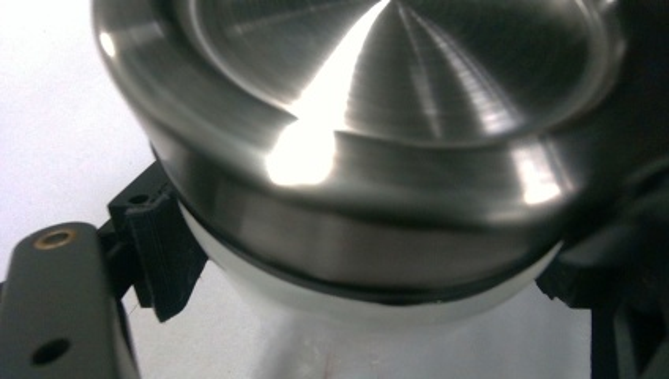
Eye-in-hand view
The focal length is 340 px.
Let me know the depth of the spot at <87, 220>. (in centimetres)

17.8

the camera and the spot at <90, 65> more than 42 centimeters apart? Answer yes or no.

No

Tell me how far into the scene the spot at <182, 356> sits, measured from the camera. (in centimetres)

14.7

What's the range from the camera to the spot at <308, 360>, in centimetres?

14.6

